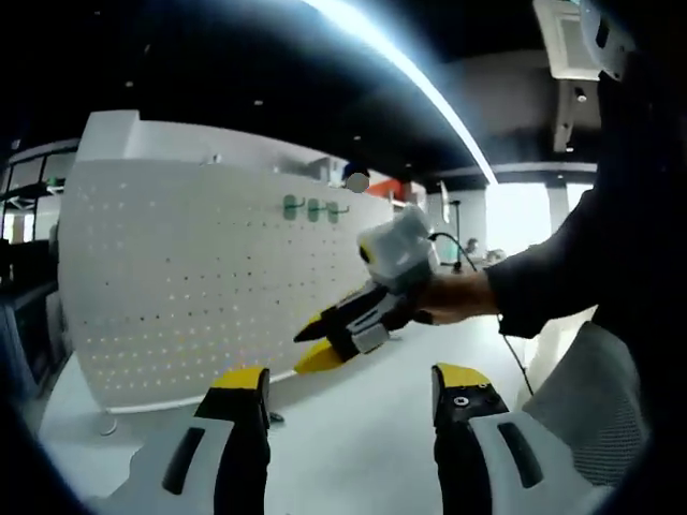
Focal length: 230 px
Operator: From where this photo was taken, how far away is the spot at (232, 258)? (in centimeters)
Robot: around 31.3 centimeters
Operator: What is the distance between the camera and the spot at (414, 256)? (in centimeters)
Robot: around 21.4 centimeters
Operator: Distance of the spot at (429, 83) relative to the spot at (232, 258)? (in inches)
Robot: around 91.1 inches
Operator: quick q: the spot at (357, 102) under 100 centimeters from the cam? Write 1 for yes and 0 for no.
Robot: 0
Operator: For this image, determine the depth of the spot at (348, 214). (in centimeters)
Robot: around 48.7 centimeters
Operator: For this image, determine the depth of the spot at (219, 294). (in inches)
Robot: around 11.9 inches
